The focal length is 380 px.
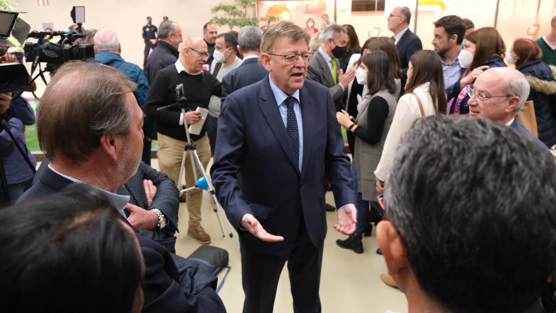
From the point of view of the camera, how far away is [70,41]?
2.50 m

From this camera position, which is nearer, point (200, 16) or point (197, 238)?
point (197, 238)

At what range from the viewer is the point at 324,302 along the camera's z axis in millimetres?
2701

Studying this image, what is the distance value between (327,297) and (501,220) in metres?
2.37

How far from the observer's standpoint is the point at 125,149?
3.81 feet

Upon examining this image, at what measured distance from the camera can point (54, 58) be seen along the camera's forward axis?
7.57ft

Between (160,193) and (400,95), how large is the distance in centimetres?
267

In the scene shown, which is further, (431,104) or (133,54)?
(133,54)

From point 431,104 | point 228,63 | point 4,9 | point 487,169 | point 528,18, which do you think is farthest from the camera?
point 528,18

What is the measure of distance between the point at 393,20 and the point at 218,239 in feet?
11.3

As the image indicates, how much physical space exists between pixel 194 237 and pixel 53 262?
3.09m

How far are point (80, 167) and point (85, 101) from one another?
19cm

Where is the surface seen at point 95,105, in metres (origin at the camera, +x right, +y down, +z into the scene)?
(-0.50, -0.14, 1.05)

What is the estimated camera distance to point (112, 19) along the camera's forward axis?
10648mm

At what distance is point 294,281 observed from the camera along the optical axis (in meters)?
2.09

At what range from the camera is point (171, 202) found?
1.48 metres

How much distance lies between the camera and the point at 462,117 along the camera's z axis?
698mm

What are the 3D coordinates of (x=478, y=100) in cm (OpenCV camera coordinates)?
(105, -29, 201)

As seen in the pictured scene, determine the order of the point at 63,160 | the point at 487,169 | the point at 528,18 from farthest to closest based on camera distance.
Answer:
the point at 528,18
the point at 63,160
the point at 487,169

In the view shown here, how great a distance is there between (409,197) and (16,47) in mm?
3218

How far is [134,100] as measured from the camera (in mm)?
1196

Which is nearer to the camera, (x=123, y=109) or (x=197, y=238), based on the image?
(x=123, y=109)

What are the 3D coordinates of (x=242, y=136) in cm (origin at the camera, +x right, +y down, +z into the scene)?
(-17, -10, 181)
